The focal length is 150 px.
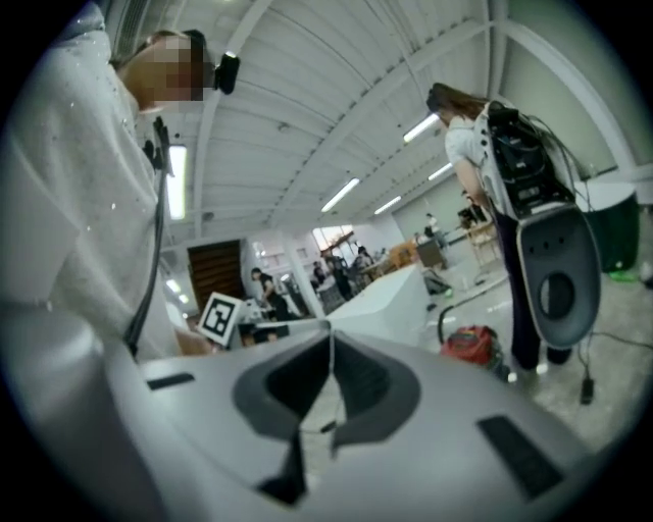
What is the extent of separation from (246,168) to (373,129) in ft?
7.917

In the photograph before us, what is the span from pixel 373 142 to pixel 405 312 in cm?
320.6

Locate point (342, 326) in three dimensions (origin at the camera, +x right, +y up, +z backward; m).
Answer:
(0.120, -0.681, -1.395)

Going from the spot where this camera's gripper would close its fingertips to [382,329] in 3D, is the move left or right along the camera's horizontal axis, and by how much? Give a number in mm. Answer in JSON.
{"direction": "right", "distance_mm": 422}

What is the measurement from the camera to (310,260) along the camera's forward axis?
4734 millimetres

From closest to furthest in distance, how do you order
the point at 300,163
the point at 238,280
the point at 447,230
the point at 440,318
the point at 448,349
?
the point at 448,349 < the point at 440,318 < the point at 300,163 < the point at 238,280 < the point at 447,230

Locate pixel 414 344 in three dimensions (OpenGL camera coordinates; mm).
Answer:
(812, -844, -1242)

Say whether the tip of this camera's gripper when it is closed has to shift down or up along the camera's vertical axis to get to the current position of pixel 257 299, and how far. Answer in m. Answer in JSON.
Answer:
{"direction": "down", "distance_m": 1.124}

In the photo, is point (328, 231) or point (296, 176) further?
point (328, 231)

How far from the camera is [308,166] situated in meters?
2.542

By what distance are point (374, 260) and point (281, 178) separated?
12.466 feet

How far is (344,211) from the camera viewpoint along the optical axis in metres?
5.243

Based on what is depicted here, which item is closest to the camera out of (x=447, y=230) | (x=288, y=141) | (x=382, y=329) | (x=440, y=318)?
(x=382, y=329)

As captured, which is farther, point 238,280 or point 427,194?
point 427,194

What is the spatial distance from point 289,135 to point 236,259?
3.644 meters

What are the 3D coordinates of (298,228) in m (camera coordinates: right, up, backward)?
(-0.943, 0.821, -4.514)

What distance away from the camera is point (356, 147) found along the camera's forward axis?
8.797ft

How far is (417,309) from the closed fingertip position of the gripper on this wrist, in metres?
1.876

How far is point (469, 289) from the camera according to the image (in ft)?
5.215

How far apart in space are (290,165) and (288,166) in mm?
42

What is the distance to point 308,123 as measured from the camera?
6.116ft

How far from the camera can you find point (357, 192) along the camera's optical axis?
173.19 inches

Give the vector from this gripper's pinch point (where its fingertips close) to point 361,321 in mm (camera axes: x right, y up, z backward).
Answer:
(279, -507, -1129)

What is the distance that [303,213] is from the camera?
4191mm

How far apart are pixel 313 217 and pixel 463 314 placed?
14.179 ft

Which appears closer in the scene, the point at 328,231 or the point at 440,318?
the point at 440,318

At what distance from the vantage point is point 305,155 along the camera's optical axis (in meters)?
2.452
